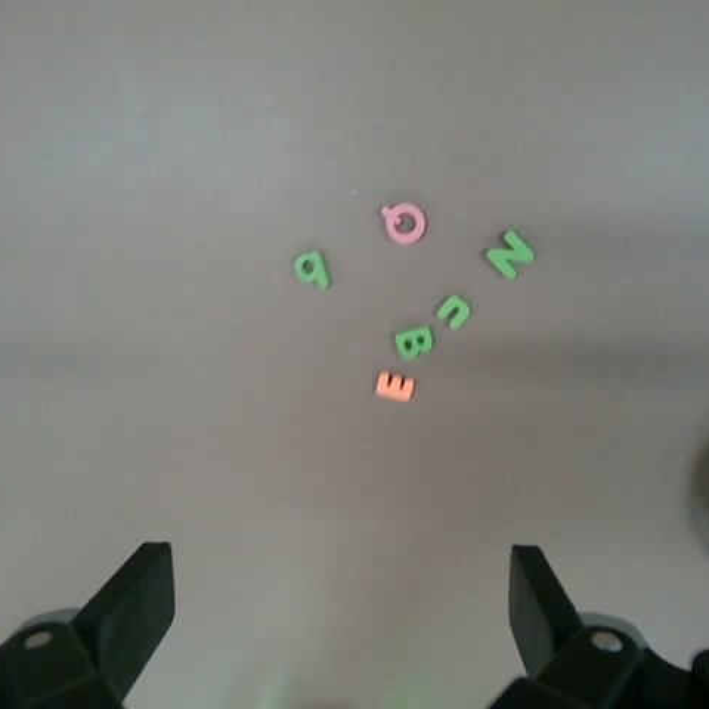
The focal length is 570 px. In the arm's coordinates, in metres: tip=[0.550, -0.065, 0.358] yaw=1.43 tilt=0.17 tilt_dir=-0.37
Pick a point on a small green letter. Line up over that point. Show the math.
Small green letter: at (501, 259)
Spot straight below the gripper: (381, 327)
Gap right in the picture ≈ 0.104 m
Gap up in the picture ≈ 0.060 m
Picture right, in the arm's axes = (cos(yaw), sin(yaw)) = (cos(1.43), sin(1.43)) = (0.140, 0.990)
Picture up, in the arm's axes = (-sin(yaw), cos(yaw)) = (-0.990, 0.140)
Move = gap right * picture right + gap up * picture up = 0.104 * (0.140, 0.990) + 0.060 * (-0.990, 0.140) = (-0.045, 0.111) m
Target = tip + move = (0.550, -0.065) + (-0.045, 0.111) = (0.505, 0.046) m
Length of the move = sqrt((-0.045)^2 + 0.111^2) = 0.120 m
Lined up to begin with (within 0.02 m)? 0.120 >= 0.02, so no
